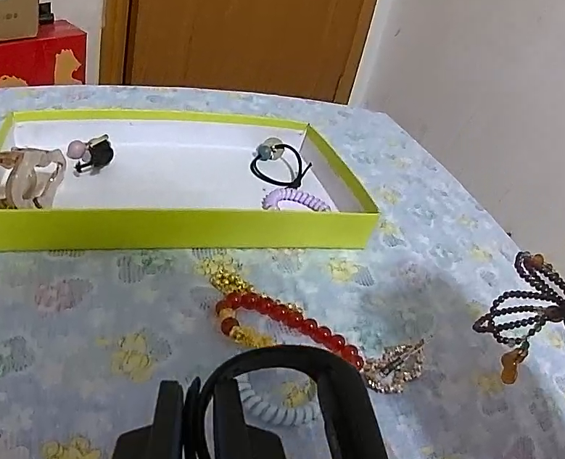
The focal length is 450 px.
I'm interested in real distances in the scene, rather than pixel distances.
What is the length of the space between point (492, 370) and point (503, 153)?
1.176 metres

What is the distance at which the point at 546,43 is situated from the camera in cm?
104.8

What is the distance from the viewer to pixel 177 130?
389 mm

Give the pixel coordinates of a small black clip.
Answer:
[94,153]

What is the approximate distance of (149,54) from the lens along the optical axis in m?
1.023

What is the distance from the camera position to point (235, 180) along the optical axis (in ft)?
1.206

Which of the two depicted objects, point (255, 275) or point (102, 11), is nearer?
point (255, 275)

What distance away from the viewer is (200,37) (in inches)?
42.66

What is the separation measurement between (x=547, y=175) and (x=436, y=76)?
1.594 feet

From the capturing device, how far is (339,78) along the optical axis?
152.3cm

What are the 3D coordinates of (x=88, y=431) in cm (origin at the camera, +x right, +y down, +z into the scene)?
(-8.3, 8.9, 16.8)

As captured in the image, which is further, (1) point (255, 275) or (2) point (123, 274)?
(1) point (255, 275)

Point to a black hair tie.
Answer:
(279,164)

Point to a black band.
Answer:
[275,360]

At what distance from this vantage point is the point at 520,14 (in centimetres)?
108.5

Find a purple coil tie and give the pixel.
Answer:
(299, 198)

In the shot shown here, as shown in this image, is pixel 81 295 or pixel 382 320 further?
pixel 382 320

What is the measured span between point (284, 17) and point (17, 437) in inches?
50.65

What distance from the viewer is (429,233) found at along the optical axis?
0.391 meters

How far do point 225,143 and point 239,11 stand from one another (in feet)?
2.843

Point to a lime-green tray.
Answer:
(174,229)

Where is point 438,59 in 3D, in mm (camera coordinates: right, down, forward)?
(538, -570, 1358)

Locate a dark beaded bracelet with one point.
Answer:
(522, 309)
